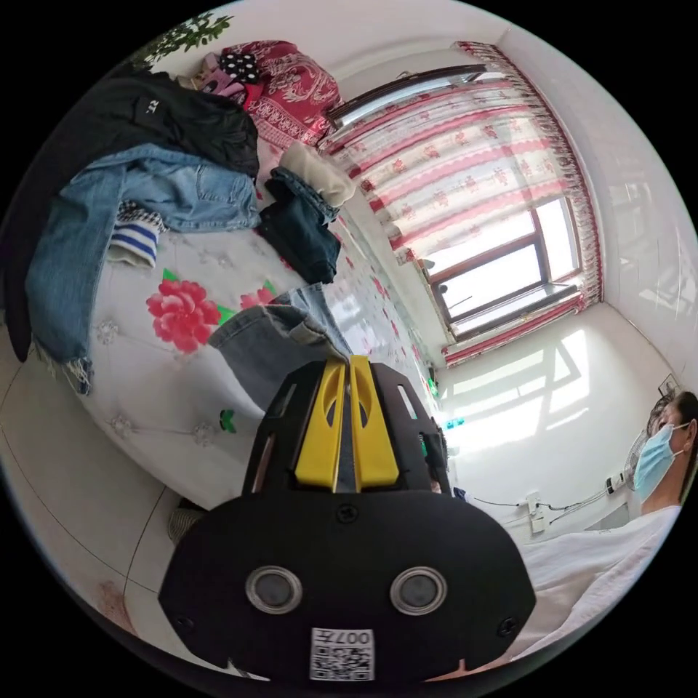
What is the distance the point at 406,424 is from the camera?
0.256 feet

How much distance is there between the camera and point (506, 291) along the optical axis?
193.4 centimetres

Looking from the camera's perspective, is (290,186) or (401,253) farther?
(401,253)

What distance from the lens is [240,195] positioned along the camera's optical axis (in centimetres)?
37.7

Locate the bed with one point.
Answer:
[156, 371]

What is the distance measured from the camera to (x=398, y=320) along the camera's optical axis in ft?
5.76

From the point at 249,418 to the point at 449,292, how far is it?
2.40 m

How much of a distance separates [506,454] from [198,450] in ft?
6.42

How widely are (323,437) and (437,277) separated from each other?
2.36m

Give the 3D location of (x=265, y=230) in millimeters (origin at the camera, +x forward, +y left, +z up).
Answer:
(491, 243, 351)

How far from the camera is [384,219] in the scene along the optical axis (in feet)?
5.10

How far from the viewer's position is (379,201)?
1.46 metres

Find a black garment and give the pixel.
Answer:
(153, 115)

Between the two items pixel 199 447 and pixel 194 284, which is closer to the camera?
pixel 199 447

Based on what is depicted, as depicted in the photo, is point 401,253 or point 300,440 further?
point 401,253

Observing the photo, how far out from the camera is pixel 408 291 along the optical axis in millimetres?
1971

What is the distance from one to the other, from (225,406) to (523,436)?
200.1cm

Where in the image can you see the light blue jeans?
(265, 342)

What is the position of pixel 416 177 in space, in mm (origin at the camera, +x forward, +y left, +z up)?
(1275, -555, 1472)

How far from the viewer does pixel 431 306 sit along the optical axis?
2022mm
